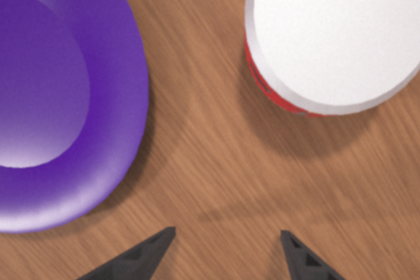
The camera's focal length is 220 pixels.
the plate at (x=47, y=90) forward separation from the jaw tips along the tool axis ... 0.5 cm
the plate at (x=47, y=90) offset from gripper (L/R) ... left: 10.6 cm
Gripper-view vertical move to the plate at (x=47, y=90) ... up
